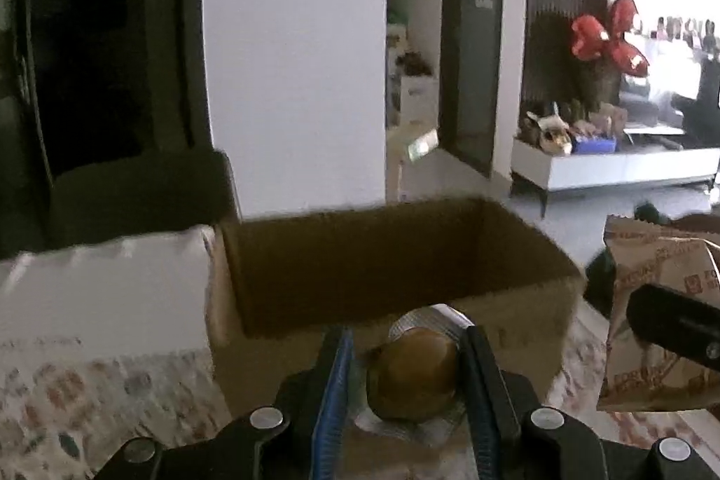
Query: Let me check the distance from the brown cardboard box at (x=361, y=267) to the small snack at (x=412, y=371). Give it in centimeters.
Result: 25.8 centimeters
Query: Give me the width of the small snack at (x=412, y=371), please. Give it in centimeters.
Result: 2.5 centimeters
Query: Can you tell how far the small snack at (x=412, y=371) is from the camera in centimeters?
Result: 11.1 centimeters
